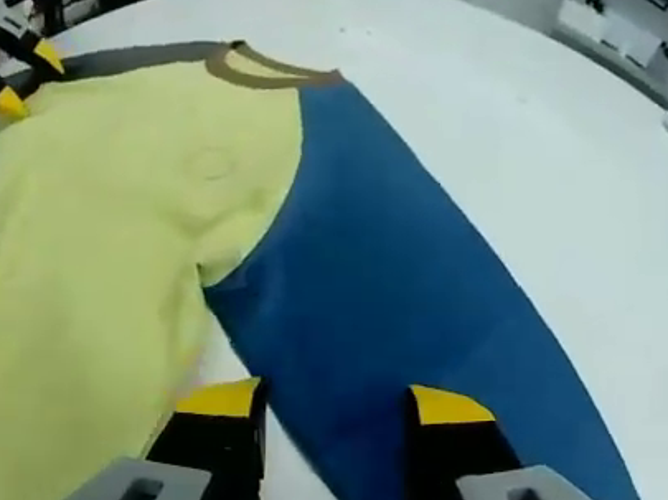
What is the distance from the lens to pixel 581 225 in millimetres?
198

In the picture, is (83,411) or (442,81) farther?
(442,81)

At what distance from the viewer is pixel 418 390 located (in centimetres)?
10.8

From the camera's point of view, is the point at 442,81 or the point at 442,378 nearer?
the point at 442,378

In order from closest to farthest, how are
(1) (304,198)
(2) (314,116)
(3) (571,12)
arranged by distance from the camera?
(1) (304,198), (2) (314,116), (3) (571,12)

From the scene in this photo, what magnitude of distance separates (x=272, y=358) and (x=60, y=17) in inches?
175.49

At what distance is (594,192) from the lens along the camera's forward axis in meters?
0.225

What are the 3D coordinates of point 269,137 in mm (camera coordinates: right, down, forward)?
(-40, -70, 208)

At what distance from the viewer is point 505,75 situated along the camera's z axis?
0.352 metres

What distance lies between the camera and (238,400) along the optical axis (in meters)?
0.094

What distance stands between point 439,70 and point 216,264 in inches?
12.10

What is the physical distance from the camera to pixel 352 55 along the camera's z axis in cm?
31.8

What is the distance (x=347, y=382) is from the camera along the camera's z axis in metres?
0.126

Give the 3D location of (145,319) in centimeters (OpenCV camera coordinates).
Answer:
(-7.8, 3.0, 12.9)

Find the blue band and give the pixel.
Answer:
(408, 276)

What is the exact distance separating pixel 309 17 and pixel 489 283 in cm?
42.6

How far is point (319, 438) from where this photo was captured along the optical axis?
0.369 ft

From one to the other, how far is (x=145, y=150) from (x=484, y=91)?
310 millimetres

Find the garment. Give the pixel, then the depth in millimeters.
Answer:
(61, 276), 134 millimeters
